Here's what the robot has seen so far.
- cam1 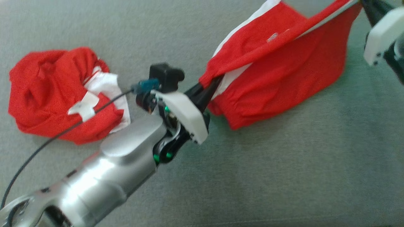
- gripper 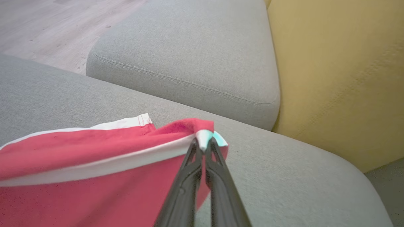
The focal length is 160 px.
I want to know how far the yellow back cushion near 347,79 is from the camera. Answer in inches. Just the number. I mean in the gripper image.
12.5
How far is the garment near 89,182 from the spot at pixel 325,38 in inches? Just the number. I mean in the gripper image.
21.9
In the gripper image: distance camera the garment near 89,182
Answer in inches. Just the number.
6.7
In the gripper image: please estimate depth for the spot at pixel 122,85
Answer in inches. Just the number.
17.3
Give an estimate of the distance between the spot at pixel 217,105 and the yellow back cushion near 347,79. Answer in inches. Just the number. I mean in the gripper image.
10.8
